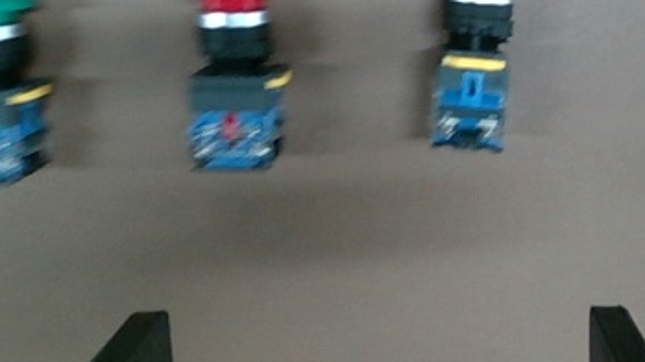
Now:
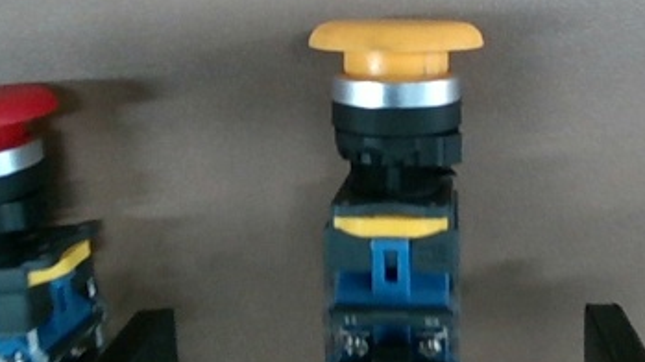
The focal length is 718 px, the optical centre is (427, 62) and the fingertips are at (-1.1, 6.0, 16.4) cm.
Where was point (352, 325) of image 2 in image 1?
[447, 118]
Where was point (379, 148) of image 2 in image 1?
[471, 24]
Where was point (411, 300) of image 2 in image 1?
[481, 106]
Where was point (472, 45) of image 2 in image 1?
out of view
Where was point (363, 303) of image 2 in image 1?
[455, 106]
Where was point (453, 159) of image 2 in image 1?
[508, 34]
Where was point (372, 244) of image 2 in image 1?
[464, 73]
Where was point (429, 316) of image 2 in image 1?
[490, 116]
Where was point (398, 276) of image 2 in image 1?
[475, 93]
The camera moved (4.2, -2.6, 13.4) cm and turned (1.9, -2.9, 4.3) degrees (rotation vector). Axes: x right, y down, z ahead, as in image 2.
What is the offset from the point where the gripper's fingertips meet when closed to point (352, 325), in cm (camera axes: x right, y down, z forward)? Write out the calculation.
Match in image 1: (447, 118)
Lens distortion: small
Without the rotation = (447, 118) rotated by (-1.9, 2.9, -4.3) degrees = (489, 139)
Disparity in y = 139 - 325 = -186 px
Pixels from centre = 139 - 62 = 77 px
Depth = (focal length * move down - pixels from centre * move ahead) / disparity = (718 * (-2.6) - 77 * 13.4) / (-186) = (-1866.8 - 1031.8) / (-186) = -2898.6 / (-186) = 15.6 cm
Right of the camera = (x - centre x) * depth / focal length = (352 - 427) * 15.6 / 718 = -1.6 cm
Down from the camera = (y - centre y) * depth / focal length = (325 - 62) * 15.6 / 718 = 5.7 cm
From the fingertips = (right, down, depth) - fingertips = (-1.6, 5.7, 15.6) - (-1.1, 6.0, 16.4) = (-0.5, -0.3, -0.8) cm
Between the fingers? yes
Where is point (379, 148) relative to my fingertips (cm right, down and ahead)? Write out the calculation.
Match in image 1: (471, 24)
Lens distortion: small
Without the rotation = (471, 24) rotated by (-1.9, 2.9, -4.3) degrees = (505, 43)
Disparity in x = 505 - 379 = 126 px
Pixels from centre = 505 - 427 = 78 px
Depth = (focal length * move right - pixels from centre * move ahead) / disparity = (718 * 4.2 - 78 * 13.4) / 126 = (3015.6 - 1045.2) / 126 = 1970.4 / 126 = 15.6 cm
Right of the camera = (x - centre x) * depth / focal length = (379 - 427) * 15.6 / 718 = -1.0 cm
Down from the camera = (y - centre y) * depth / focal length = (148 - 62) * 15.6 / 718 = 1.9 cm
From the fingertips = (right, down, depth) - fingertips = (-1.0, 1.9, 15.6) - (-1.1, 6.0, 16.4) = (0.1, -4.1, -0.8) cm
Between the fingers? no
